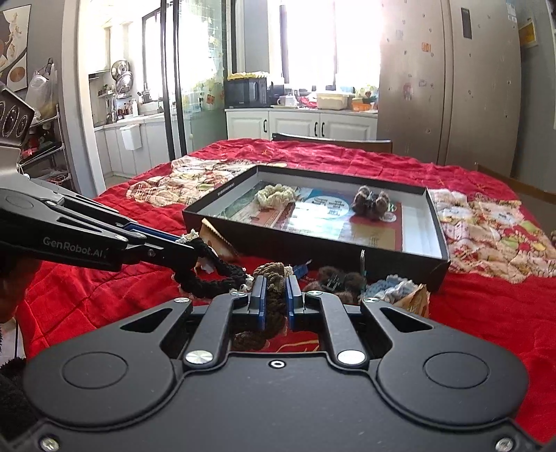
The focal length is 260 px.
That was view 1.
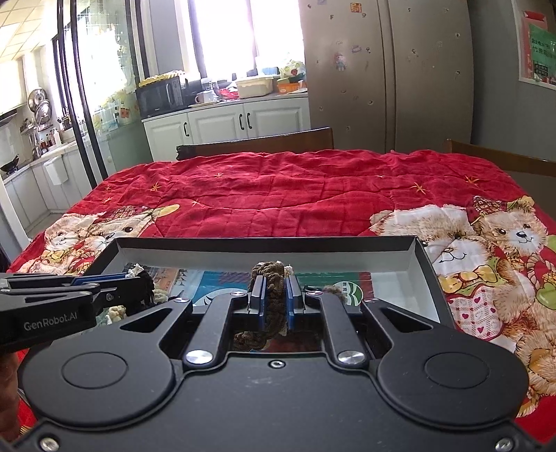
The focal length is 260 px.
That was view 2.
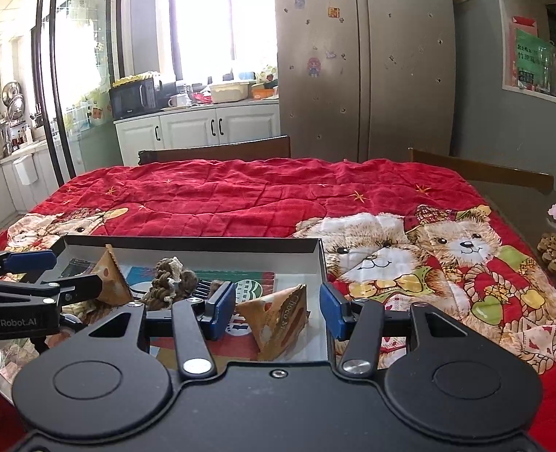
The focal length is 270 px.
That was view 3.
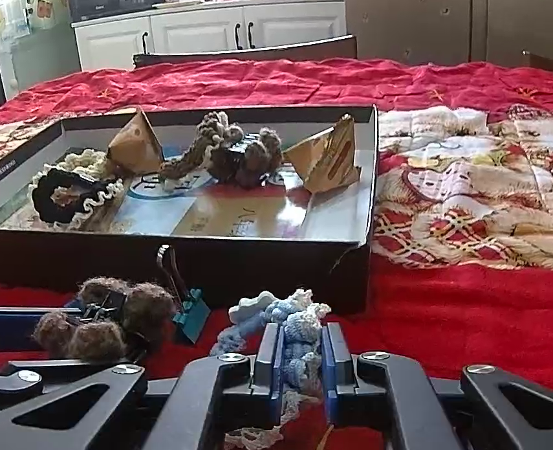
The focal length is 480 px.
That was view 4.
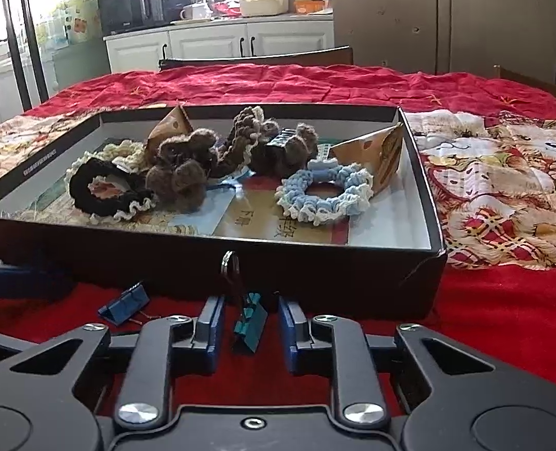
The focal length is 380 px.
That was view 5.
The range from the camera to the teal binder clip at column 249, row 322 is 0.166 m.
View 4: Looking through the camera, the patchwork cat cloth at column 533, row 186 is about 0.328 m away.
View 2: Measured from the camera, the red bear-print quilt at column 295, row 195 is 0.372 m away.
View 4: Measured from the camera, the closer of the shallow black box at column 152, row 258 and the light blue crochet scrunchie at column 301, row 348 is the light blue crochet scrunchie.
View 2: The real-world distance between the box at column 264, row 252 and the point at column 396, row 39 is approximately 1.273 m.
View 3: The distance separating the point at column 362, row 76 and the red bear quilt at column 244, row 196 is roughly 1.059 m.
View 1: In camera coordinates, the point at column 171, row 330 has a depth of 0.066 m.
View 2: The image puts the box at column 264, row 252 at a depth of 0.235 m.
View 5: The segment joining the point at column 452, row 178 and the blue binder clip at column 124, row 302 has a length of 0.258 m.
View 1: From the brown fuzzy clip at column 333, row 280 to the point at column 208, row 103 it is 2.300 m.
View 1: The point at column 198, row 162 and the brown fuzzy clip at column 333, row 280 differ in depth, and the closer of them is the brown fuzzy clip at column 333, row 280.
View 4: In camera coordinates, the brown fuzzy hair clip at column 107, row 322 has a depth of 0.178 m.
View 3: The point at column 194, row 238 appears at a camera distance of 0.256 m.
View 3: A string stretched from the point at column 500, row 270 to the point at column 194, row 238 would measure 0.334 m.
